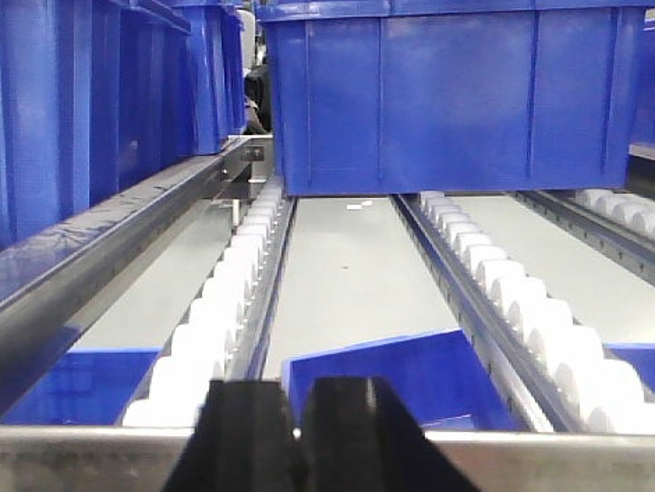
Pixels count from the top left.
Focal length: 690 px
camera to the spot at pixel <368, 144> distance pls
Roughly 66 centimetres
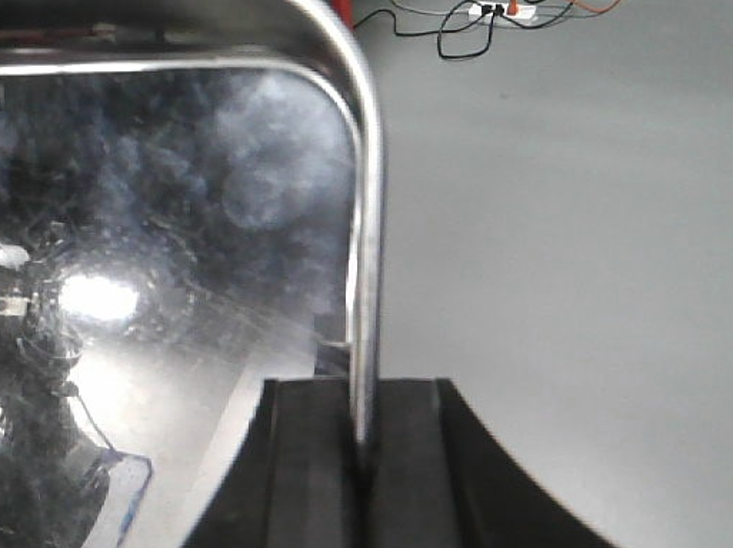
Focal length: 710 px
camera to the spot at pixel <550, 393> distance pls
Roughly 138 centimetres
